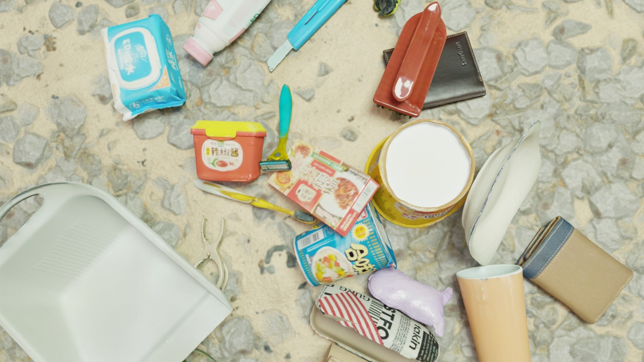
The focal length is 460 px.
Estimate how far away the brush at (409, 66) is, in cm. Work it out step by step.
Edges: (435, 1), (395, 111)
Actual size across the view ~ 15.1 cm
Apparent size = sqrt((435 - 395)**2 + (111 - 1)**2) = 117 px
Distance = focal length * actual size / apparent size = 460 * 15.1 / 117 = 59.4 cm
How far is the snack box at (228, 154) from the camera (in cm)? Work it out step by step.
Edges: (190, 132), (266, 132)
Actual size across the view ~ 10.2 cm
Apparent size = 266 - 190 = 76 px
Distance = focal length * actual size / apparent size = 460 * 10.2 / 76 = 61.7 cm
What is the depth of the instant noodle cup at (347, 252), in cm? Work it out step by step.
Edges: (300, 268), (386, 232)
Actual size across the view ~ 11.8 cm
Apparent size = sqrt((386 - 300)**2 + (268 - 232)**2) = 93 px
Distance = focal length * actual size / apparent size = 460 * 11.8 / 93 = 58.4 cm
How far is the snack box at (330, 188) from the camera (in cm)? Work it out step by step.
Edges: (288, 153), (365, 207)
Actual size across the view ~ 11.9 cm
Apparent size = sqrt((365 - 288)**2 + (207 - 153)**2) = 94 px
Distance = focal length * actual size / apparent size = 460 * 11.9 / 94 = 58.2 cm
